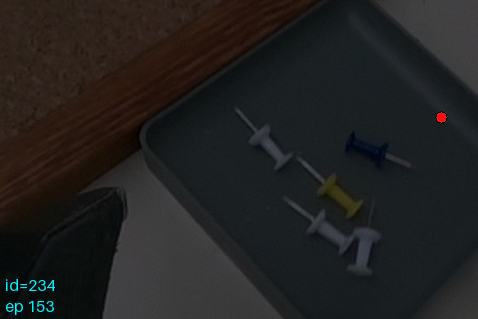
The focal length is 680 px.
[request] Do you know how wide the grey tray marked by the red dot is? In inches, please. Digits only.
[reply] 3.5
